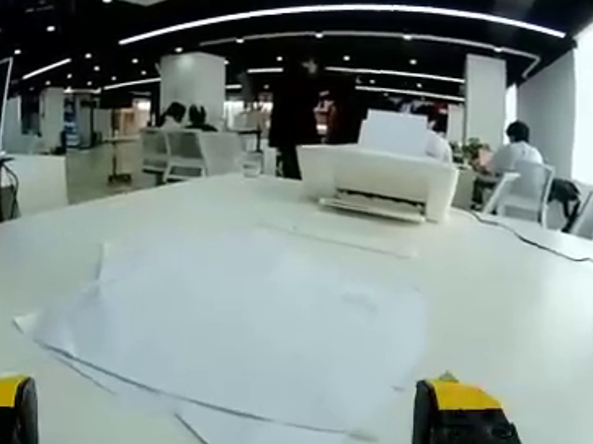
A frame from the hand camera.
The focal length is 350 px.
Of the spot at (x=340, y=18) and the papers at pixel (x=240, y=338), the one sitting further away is the spot at (x=340, y=18).
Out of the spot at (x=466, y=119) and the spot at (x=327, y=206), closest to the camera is the spot at (x=327, y=206).
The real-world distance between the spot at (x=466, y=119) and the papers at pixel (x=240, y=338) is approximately 5.9 m.
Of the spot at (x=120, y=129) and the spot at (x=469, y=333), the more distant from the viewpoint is the spot at (x=120, y=129).
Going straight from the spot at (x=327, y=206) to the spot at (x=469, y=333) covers 0.6 m.
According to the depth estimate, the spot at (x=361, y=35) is 4.9 m from the camera.
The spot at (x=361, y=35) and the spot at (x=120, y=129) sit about 4.1 m from each other.
